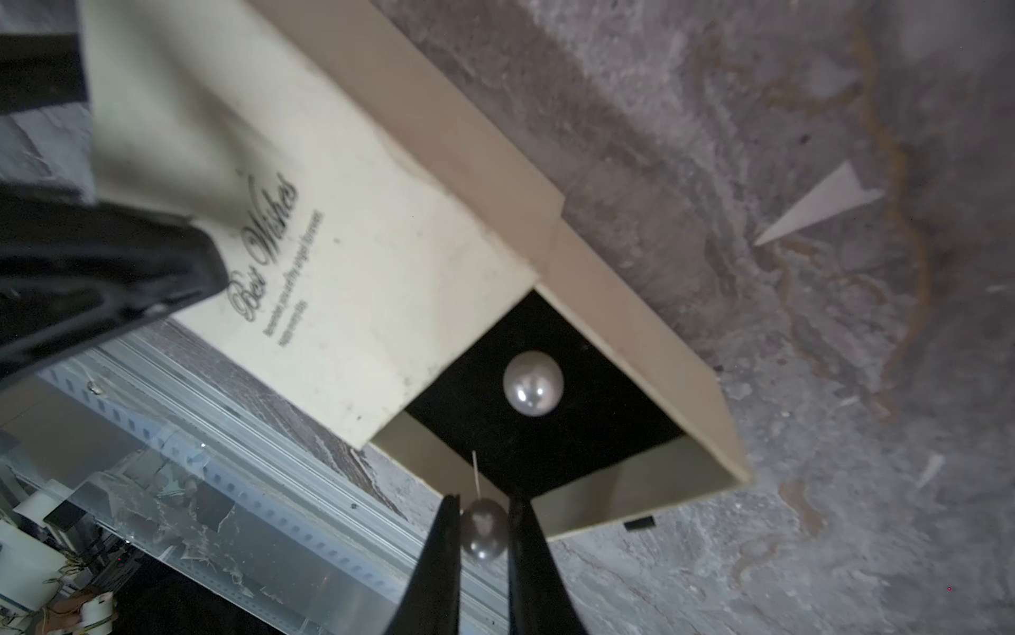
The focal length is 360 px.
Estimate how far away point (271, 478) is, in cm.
22.9
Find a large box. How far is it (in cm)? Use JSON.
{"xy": [280, 122], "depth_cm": 5.9}
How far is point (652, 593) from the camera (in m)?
0.175
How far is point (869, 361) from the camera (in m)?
0.086
